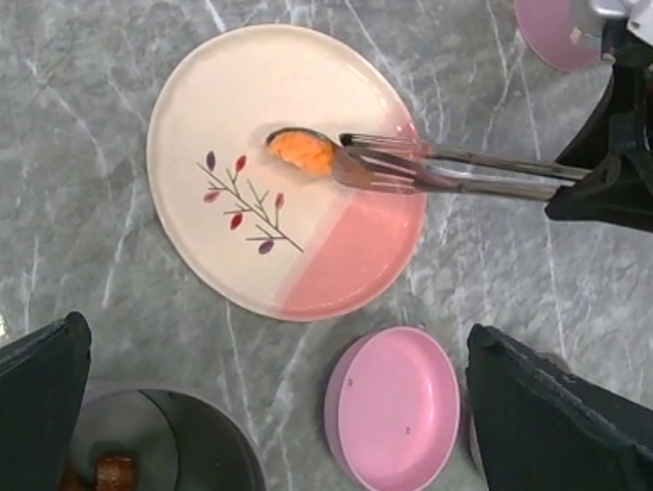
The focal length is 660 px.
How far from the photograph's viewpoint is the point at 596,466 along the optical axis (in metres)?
0.08

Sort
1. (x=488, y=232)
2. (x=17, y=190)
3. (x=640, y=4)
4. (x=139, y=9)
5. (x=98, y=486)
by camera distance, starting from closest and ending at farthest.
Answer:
(x=640, y=4)
(x=98, y=486)
(x=17, y=190)
(x=139, y=9)
(x=488, y=232)

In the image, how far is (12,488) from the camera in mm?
109

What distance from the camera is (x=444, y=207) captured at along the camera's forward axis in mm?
527

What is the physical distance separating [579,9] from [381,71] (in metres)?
0.25

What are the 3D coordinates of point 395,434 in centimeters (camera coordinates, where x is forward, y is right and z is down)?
(46.6, 4.8, 13.3)

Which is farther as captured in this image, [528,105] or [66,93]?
[528,105]

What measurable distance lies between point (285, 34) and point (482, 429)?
0.39 meters

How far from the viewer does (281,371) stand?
0.44m

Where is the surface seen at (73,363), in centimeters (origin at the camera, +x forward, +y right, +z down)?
(13.9, -5.4, 2.5)

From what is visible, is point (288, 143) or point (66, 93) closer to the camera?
point (66, 93)

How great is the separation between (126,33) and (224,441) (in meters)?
0.28

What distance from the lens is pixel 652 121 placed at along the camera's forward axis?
320mm

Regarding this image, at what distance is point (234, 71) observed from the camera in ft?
1.50

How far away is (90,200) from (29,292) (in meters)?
0.07

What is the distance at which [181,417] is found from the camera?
0.37 metres

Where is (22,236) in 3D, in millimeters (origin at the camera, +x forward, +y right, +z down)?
(384, -179, -5)

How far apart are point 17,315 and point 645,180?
1.149ft

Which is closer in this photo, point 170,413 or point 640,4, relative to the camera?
point 640,4

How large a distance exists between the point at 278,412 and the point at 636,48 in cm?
29.5

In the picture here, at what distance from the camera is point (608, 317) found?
0.59m

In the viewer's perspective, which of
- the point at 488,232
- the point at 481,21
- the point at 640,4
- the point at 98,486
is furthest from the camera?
the point at 481,21

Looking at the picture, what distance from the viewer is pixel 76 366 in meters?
0.14
